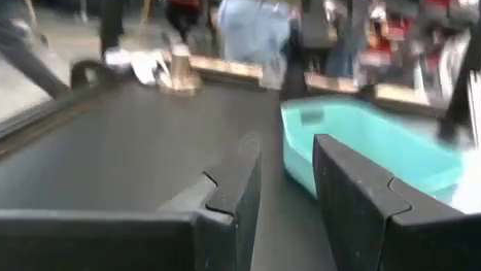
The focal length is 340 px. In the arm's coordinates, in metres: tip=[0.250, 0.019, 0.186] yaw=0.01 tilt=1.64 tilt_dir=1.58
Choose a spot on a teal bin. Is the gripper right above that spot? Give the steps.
Teal bin: pixel (422, 161)
Spot straight below the gripper: below the picture
Offset right in the picture ≈ 0.238 m
Offset up in the picture ≈ 0.318 m
Picture right, in the arm's axes = (cos(yaw), sin(yaw)) = (cos(0.01), sin(0.01)) = (1.000, 0.010)
Picture up, in the arm's axes = (-sin(yaw), cos(yaw)) = (-0.010, 1.000)
Move = offset right × picture right + offset up × picture up = 0.238 × (1.000, 0.010) + 0.318 × (-0.010, 1.000) = (0.235, 0.320) m
Target = tip + move = (0.250, 0.019) + (0.235, 0.320) = (0.485, 0.339) m
Distance to move = √(0.235² + 0.320²) = 0.397 m
Lined up (within 0.02 m)? 0.397 ≥ 0.02, so no
